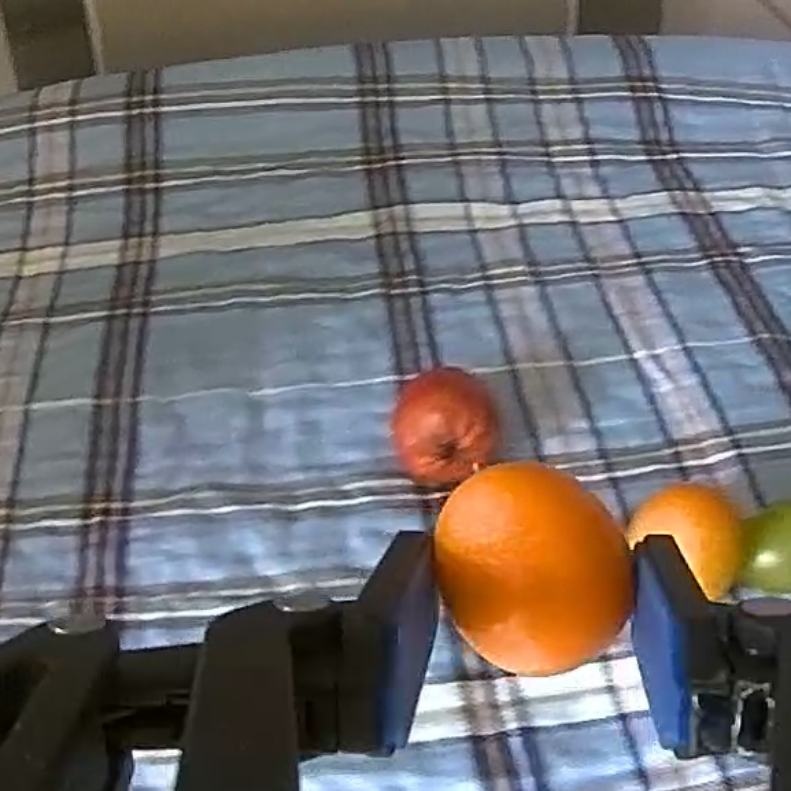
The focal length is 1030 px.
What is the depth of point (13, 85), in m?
0.548
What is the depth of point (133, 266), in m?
0.391
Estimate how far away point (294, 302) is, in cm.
37.4
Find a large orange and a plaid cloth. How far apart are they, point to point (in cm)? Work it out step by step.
Large orange: pixel (527, 558), depth ≈ 13.7 cm
Plaid cloth: pixel (93, 342), depth ≈ 35.1 cm
Offset in the image plane ≈ 16.3 cm
Depth offset = 35.1 − 13.7 = 21.4 cm
Distance = √(offset in the image plane² + depth offset²) = √(16.3² + 21.4²) = 26.9 cm
